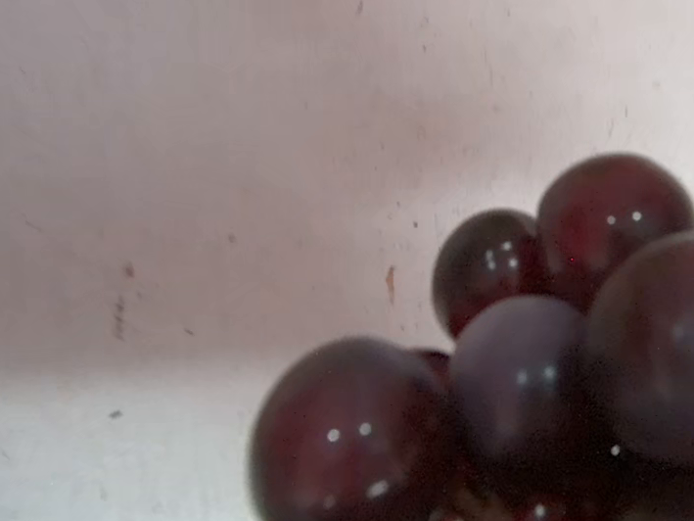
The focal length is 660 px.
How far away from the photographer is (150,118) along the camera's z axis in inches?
7.53

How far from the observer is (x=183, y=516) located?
0.197 m

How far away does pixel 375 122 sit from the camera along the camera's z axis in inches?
7.36

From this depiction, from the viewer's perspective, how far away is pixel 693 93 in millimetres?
179

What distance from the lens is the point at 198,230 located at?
0.630 feet

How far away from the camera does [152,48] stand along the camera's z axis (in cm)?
19.0

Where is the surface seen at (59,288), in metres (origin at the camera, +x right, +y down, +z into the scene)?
(-0.067, 0.006, 0.195)

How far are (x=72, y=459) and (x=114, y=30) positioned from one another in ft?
0.337

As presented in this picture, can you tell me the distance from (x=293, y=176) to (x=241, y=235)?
0.78 inches

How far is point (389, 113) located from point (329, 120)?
0.053 ft

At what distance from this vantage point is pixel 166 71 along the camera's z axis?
0.190 m

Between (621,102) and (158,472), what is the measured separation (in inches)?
6.25

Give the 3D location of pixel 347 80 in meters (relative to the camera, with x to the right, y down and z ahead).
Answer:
(0.002, -0.046, 0.187)

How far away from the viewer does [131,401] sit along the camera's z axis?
0.196m

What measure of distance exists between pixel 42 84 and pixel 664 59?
0.547 feet

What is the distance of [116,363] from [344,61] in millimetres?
94

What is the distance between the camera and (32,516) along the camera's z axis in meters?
0.199

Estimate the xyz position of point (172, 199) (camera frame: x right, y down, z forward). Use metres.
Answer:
(-0.041, -0.015, 0.192)
